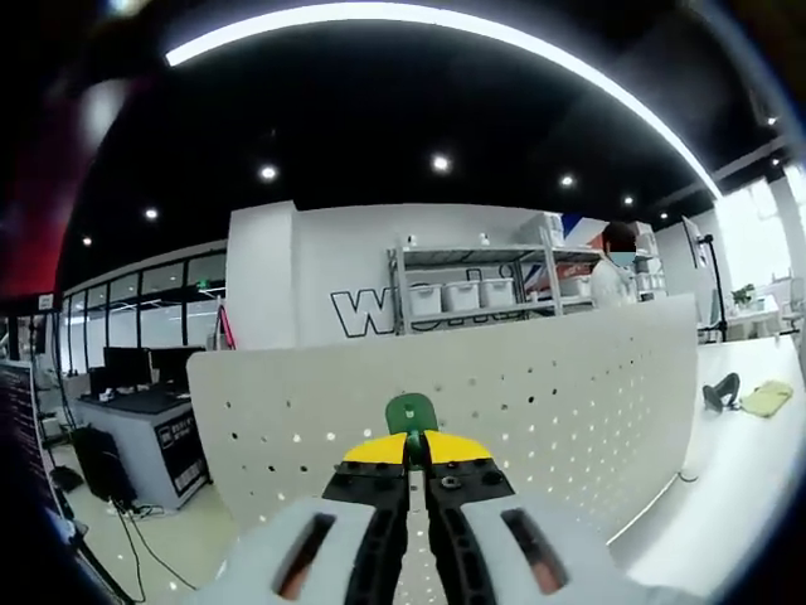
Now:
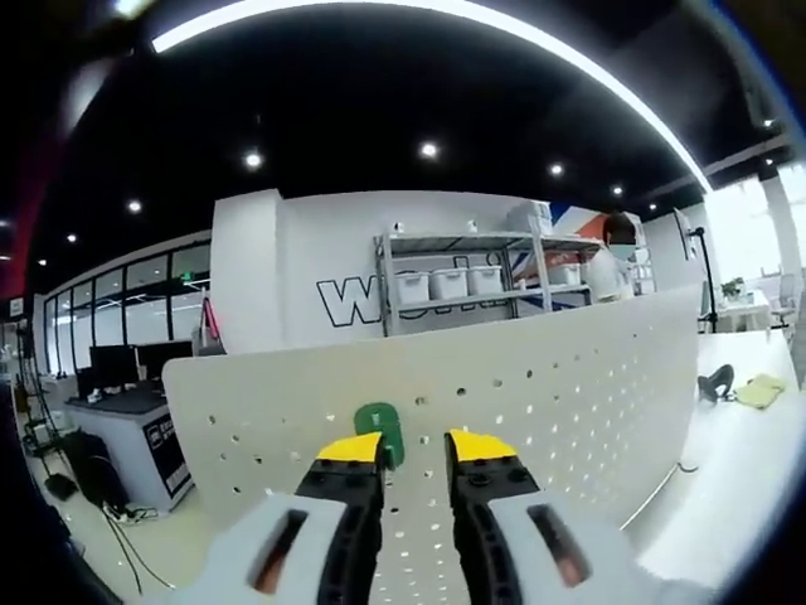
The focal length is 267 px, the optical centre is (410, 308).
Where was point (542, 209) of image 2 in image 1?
[553, 221]
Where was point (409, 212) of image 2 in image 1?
[422, 225]
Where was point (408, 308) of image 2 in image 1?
[421, 319]
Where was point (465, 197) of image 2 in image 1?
[478, 209]
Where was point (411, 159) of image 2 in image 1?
[422, 172]
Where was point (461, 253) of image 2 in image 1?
[474, 266]
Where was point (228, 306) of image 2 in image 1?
[243, 315]
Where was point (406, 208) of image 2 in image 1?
[419, 221]
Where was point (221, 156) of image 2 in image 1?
[236, 169]
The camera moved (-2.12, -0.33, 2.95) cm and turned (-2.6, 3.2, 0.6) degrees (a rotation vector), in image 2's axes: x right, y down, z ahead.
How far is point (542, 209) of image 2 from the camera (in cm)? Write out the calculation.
In image 1: (553, 221)
Lens distortion: too large to triangulate
Depth by eye ≈ 257.9 cm
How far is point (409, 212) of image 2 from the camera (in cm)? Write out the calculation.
In image 1: (422, 225)
Lens distortion: small
With the camera's turn undone = (422, 225) rotated by (2.6, -3.2, -0.6) degrees = (406, 212)
Disparity in x = 406 − 409 = -3 px, too small to triangulate
Depth by eye ≈ 277.5 cm
